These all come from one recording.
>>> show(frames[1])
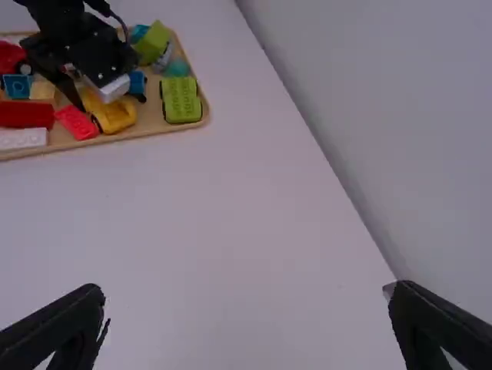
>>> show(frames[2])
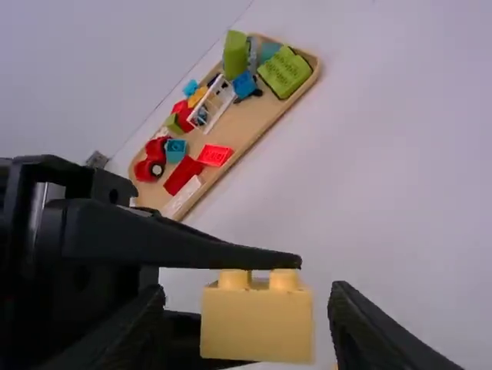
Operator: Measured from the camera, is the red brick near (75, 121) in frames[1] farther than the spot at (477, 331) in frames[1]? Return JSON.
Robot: {"value": true}
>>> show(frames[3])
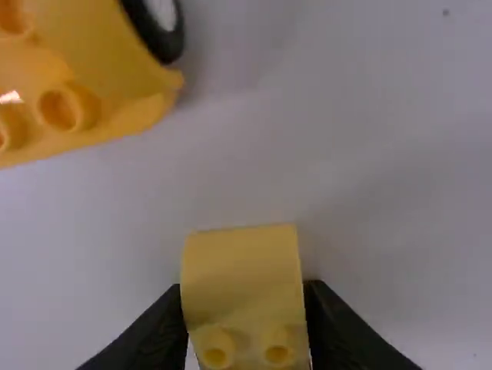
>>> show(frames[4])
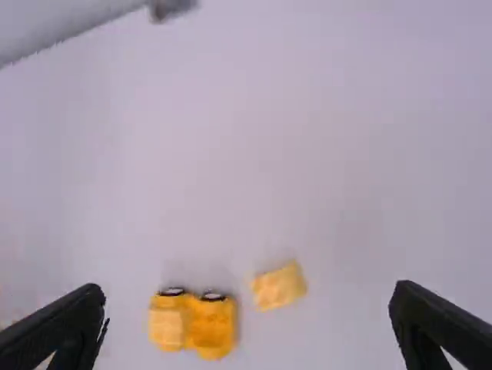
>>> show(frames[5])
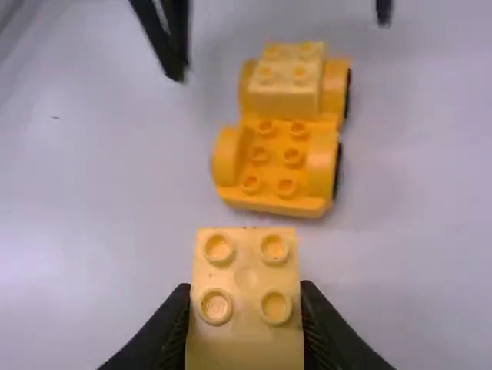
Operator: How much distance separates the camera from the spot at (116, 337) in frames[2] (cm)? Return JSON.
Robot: {"value_cm": 6.2}
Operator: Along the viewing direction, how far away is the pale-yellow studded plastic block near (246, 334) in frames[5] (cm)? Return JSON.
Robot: {"value_cm": 7.8}
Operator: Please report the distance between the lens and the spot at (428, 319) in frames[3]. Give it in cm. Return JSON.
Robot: {"value_cm": 9.5}
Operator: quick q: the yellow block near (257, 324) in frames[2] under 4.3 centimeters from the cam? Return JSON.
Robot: {"value": false}
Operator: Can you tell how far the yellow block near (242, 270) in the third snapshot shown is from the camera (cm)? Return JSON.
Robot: {"value_cm": 7.6}
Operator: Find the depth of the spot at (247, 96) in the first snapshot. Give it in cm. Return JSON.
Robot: {"value_cm": 55.7}
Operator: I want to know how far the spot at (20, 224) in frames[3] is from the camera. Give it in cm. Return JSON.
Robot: {"value_cm": 9.2}
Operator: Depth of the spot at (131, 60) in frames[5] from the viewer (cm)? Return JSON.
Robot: {"value_cm": 23.6}
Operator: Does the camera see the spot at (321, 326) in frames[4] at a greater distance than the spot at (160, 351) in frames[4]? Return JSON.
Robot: {"value": false}
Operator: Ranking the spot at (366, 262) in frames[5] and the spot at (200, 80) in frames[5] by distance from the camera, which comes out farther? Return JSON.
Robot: {"value": "spot at (200, 80) in frames[5]"}
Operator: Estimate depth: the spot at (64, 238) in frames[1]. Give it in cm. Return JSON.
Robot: {"value_cm": 36.1}
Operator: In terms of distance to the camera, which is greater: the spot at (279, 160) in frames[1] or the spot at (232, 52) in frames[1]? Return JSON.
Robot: {"value": "spot at (232, 52) in frames[1]"}
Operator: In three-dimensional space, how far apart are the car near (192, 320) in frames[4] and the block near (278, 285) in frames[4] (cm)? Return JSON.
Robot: {"value_cm": 9.6}
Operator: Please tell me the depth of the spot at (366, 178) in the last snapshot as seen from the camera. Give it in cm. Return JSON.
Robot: {"value_cm": 14.6}
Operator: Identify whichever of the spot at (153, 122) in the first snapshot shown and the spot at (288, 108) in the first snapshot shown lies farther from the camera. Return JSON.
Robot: {"value": "spot at (288, 108) in the first snapshot shown"}
